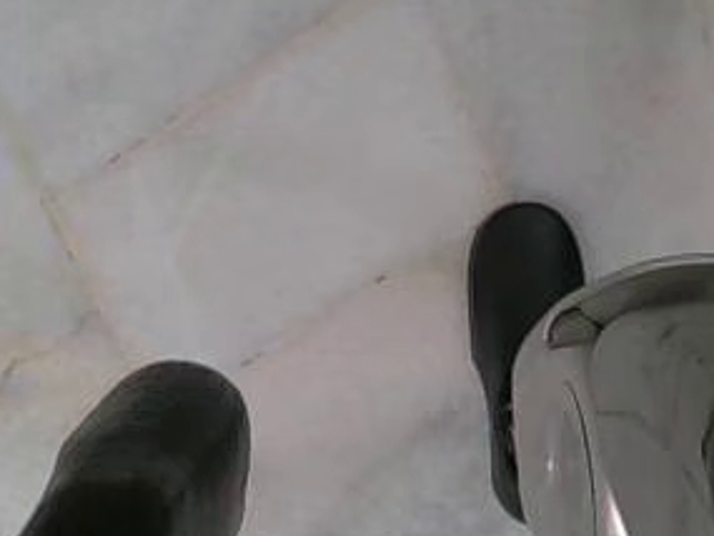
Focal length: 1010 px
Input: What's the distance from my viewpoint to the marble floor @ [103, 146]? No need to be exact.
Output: 61 cm.
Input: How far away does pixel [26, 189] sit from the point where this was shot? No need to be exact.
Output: 62 cm.
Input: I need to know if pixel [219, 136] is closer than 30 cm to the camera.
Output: No.
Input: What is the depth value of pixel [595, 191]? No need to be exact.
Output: 59 cm.
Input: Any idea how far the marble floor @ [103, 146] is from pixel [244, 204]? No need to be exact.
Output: 9 cm.
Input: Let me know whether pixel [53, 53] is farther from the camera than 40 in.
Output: No.
